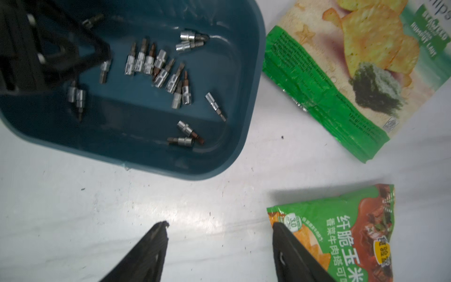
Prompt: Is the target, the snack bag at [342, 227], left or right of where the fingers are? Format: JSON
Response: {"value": "right"}

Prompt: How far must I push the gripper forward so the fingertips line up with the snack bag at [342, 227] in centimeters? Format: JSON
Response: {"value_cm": 6.3}

